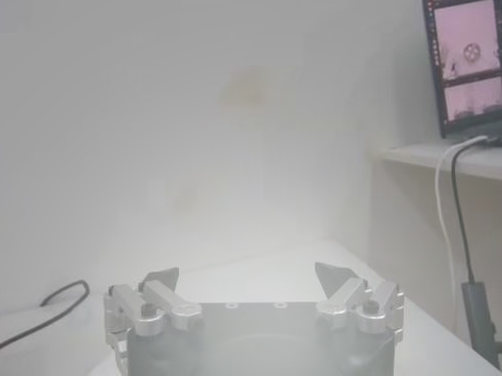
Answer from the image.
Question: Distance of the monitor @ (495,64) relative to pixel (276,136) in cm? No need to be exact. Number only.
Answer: 40

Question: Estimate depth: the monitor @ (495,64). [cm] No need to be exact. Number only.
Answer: 61

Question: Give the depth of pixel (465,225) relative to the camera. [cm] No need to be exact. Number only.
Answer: 73

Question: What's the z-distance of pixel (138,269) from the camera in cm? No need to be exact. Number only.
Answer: 64

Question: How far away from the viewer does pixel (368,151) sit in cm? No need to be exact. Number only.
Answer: 68

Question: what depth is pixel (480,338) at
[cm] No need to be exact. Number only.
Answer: 44

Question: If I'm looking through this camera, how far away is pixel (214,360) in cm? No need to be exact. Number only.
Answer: 13

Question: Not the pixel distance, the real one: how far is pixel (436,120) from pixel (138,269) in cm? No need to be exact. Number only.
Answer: 66

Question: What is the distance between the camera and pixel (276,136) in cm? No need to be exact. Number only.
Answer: 65

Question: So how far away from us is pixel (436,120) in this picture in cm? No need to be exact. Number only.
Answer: 69

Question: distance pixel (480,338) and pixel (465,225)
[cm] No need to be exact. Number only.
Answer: 35

